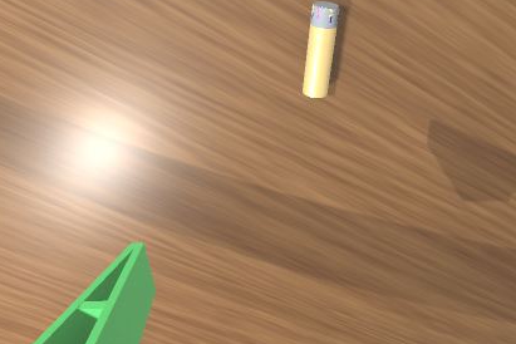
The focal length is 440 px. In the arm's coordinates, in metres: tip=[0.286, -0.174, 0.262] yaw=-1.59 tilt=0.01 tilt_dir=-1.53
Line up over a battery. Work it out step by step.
Battery: pixel (320, 48)
Where the gripper would land: (312, 24)
Offset right in the image: about 0.006 m
Offset up in the image: about -0.015 m
Image right, in the arm's axes = (cos(yaw), sin(yaw)) = (cos(-1.59), sin(-1.59)) = (-0.019, -1.000)
Image up, in the arm's axes = (-sin(yaw), cos(yaw)) = (1.000, -0.019)
Move = offset right * image right + offset up * image up = 0.006 * (-0.019, -1.000) + (-0.015) * (1.000, -0.019) = (-0.015, -0.006) m
Target = tip + move = (0.286, -0.174) + (-0.015, -0.006) = (0.271, -0.180) m
Length of the move = sqrt((-0.015)^2 + (-0.006)^2) = 0.016 m
Already lined up (within 0.02 m)? 0.016 < 0.02, so yes
